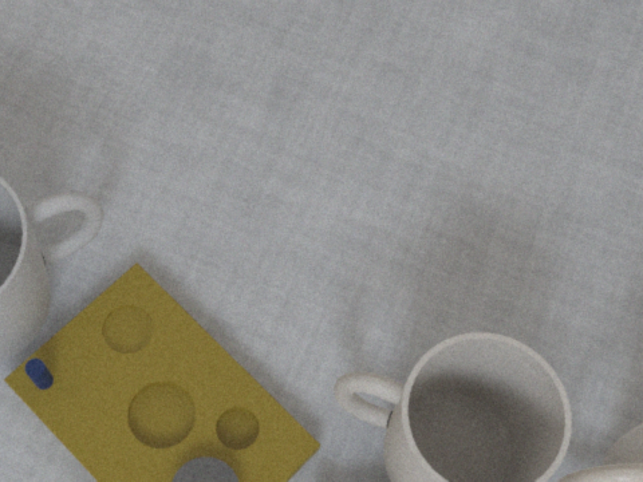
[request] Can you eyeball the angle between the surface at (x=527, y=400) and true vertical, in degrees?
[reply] 1
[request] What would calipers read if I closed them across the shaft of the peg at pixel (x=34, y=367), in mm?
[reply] 10
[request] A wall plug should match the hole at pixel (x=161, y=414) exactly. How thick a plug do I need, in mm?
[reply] 35
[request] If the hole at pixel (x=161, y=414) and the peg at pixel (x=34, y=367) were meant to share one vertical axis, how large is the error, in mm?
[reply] 65
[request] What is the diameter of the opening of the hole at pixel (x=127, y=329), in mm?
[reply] 27
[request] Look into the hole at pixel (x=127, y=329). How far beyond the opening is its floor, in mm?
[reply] 3
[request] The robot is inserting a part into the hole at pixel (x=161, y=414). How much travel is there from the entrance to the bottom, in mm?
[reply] 7
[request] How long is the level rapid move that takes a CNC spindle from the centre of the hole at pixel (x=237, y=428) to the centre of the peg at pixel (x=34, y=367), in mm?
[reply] 104
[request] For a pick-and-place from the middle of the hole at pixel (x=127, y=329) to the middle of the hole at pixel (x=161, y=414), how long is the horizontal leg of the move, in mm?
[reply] 50
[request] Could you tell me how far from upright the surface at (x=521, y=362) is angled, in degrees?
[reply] 0
